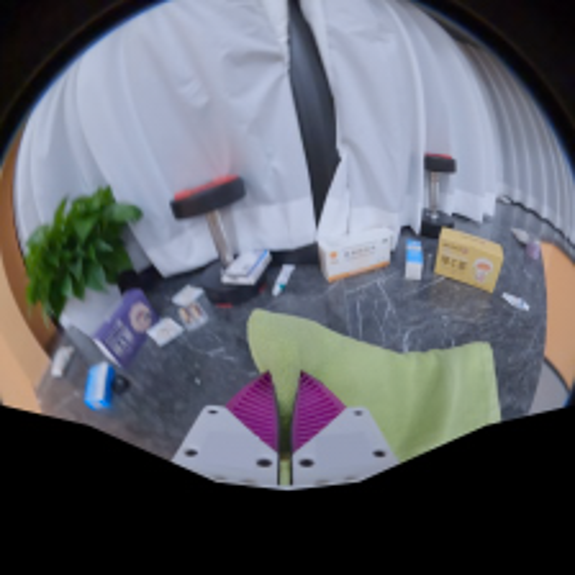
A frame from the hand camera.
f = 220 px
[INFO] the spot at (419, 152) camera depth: 17.4 inches
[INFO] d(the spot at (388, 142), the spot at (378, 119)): 2.3 inches
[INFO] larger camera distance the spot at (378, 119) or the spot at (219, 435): The spot at (378, 119)
